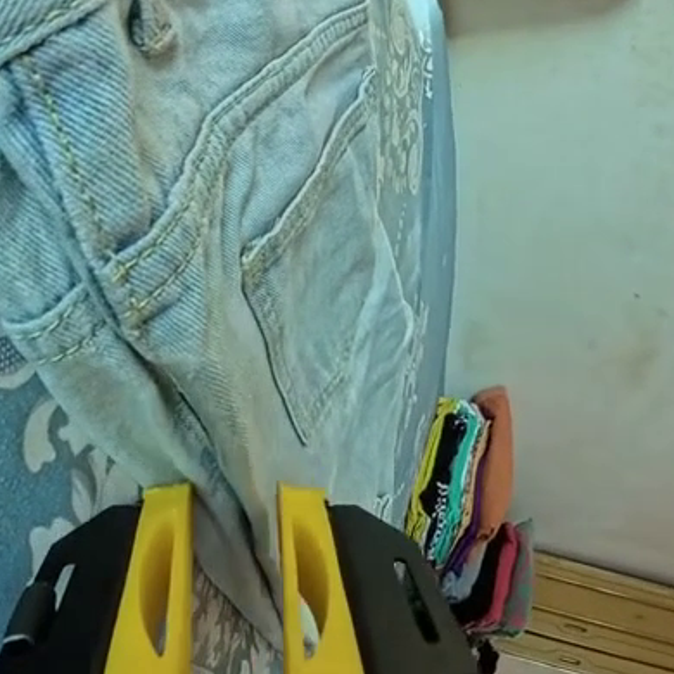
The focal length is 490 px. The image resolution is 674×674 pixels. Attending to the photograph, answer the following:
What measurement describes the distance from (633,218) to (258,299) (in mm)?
1303

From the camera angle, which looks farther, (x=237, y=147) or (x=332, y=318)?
(x=332, y=318)

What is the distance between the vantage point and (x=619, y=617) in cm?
216.8

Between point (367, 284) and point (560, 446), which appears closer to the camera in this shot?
point (367, 284)

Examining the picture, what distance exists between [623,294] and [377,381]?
1090 millimetres

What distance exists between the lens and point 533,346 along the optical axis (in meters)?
1.586

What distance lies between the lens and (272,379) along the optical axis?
32.5cm

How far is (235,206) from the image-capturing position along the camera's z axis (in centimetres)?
22.1

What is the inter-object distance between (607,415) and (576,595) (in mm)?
1313

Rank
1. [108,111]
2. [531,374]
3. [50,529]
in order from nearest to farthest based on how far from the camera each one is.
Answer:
1. [108,111]
2. [50,529]
3. [531,374]

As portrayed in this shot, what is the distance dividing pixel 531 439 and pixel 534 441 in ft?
0.060

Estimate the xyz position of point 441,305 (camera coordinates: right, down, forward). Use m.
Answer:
(0.280, -0.093, 1.340)

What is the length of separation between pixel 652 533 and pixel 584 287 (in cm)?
143.7

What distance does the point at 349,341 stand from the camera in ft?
1.670

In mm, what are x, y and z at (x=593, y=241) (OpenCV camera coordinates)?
(702, -302, 1298)

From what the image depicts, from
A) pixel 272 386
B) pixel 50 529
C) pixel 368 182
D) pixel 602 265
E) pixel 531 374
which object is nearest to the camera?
pixel 50 529

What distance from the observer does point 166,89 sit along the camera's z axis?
0.560 feet

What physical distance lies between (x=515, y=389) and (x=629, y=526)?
1051mm

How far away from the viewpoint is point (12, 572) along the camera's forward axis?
0.459 ft

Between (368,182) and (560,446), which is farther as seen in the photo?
(560,446)

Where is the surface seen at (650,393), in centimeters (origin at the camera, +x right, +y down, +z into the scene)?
(107.9, 10.8, 152.8)

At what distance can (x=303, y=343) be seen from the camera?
1.245ft

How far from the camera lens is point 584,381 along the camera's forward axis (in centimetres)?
159.4
